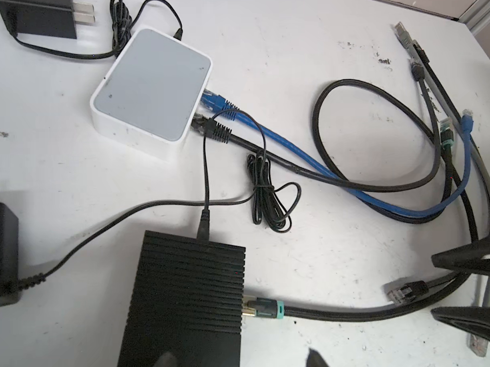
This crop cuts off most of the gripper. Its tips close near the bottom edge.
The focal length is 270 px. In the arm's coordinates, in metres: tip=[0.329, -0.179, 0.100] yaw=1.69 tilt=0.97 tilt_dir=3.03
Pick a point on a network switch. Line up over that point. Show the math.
Network switch: at (185, 307)
Going straight down, the gripper lands at: (197, 362)
Offset right in the image ≈ -0.009 m
Offset up in the image ≈ 0.026 m
Image right, in the arm's axes = (cos(yaw), sin(yaw)) = (cos(1.69), sin(1.69)) = (-0.119, 0.993)
Image up, in the arm's axes = (-sin(yaw), cos(yaw)) = (-0.993, -0.119)
Move = offset right × image right + offset up × image up = -0.009 × (-0.119, 0.993) + 0.026 × (-0.993, -0.119) = (-0.025, -0.012) m
Goal = tip + move = (0.329, -0.179) + (-0.025, -0.012) = (0.304, -0.191) m
Distance to move = √((-0.025)² + (-0.012)²) = 0.028 m
Lined up before the move (within 0.02 m)? 0.028 ≥ 0.02, so no
